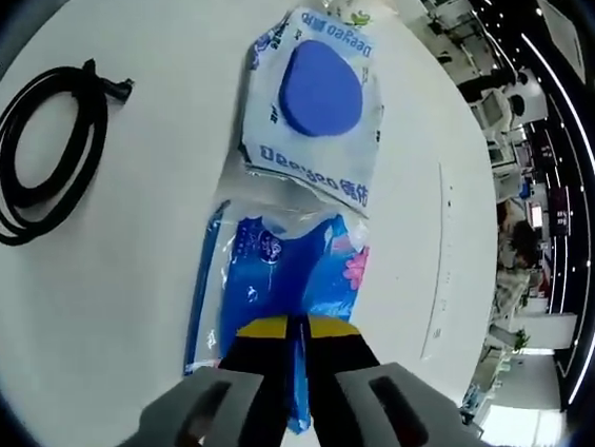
Now find how far point x=321, y=193 is from point x=382, y=135. Measure in inches.
Answer:
5.2
What's the depth to point x=281, y=99? Measure in inches.
Answer:
5.6
does point x=197, y=143 sit further than 11 inches away from the lens
Yes or no?
Answer:
No.
Estimate the distance from the camera to point x=301, y=323. Measure in inches.
Answer:
4.1
